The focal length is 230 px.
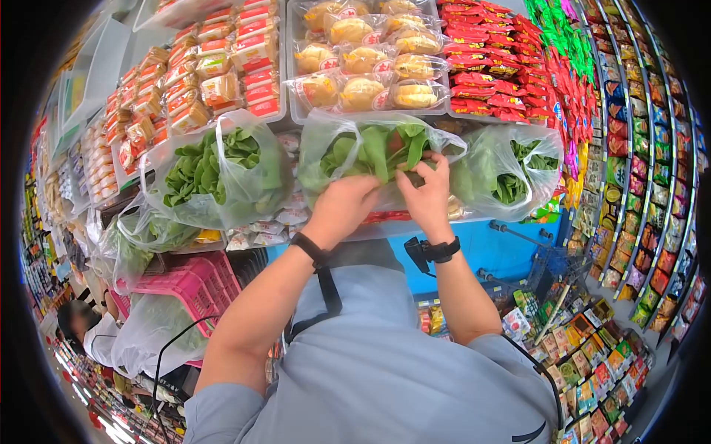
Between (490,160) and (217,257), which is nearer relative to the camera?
(490,160)

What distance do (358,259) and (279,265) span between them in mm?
292

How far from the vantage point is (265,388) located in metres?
0.25

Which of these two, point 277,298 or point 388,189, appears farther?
point 388,189

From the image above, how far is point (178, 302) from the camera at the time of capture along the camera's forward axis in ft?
1.88

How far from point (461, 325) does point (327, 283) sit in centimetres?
29.2

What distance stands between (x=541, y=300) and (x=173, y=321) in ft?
6.98

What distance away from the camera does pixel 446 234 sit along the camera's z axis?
384mm

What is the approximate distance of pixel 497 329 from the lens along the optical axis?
35.6 centimetres

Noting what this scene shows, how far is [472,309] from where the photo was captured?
37.0cm

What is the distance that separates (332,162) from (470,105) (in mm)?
284

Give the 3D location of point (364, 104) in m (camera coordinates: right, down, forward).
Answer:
(-0.004, -0.219, 0.370)

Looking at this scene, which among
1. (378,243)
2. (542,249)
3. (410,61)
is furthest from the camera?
(542,249)

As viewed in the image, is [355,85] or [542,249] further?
[542,249]

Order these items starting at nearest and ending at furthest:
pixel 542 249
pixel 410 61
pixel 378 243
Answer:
pixel 410 61
pixel 378 243
pixel 542 249

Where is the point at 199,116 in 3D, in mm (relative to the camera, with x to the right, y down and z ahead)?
(-333, -216, 322)

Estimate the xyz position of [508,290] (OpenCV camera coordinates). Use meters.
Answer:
(1.309, 0.597, 1.748)

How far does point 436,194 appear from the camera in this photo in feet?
1.24

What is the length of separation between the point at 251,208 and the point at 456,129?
487mm

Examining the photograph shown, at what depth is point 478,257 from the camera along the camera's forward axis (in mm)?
1776

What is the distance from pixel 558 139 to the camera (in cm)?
33.9

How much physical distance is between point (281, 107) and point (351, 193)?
0.698 ft

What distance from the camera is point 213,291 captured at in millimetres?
643
